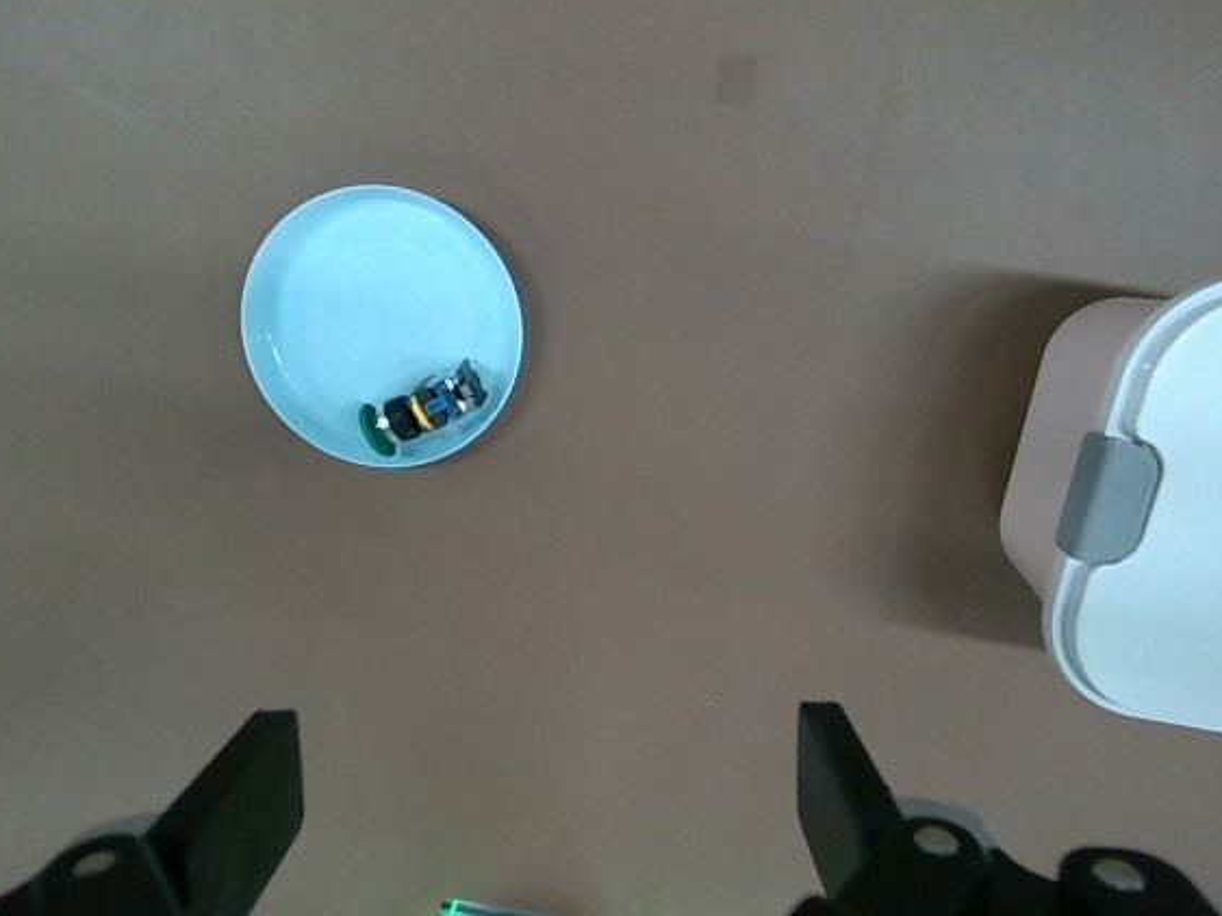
Operator: Does a 40 cm opening suffice to grasp the light blue plate across its width?
Robot: yes
